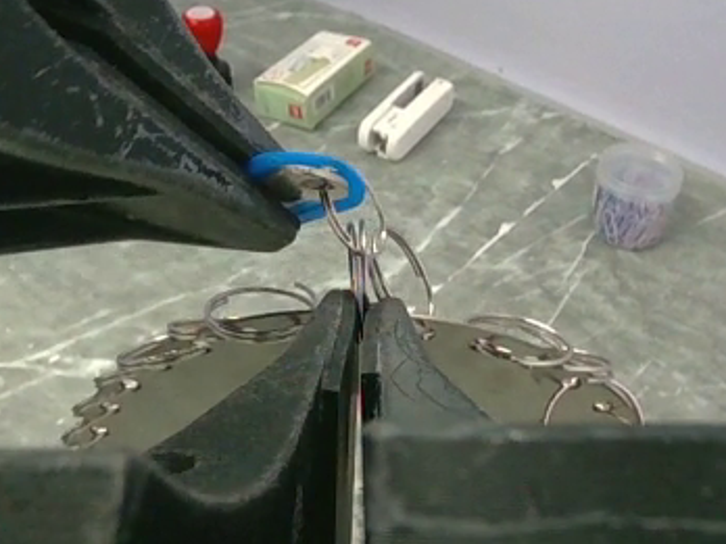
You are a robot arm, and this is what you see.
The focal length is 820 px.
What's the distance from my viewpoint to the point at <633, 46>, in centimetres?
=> 66.9
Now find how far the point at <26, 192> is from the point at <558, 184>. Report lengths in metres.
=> 0.557
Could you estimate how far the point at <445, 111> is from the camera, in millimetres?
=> 699
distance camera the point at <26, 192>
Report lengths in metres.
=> 0.126
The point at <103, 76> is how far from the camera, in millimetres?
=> 108
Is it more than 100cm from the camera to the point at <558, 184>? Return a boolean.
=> false
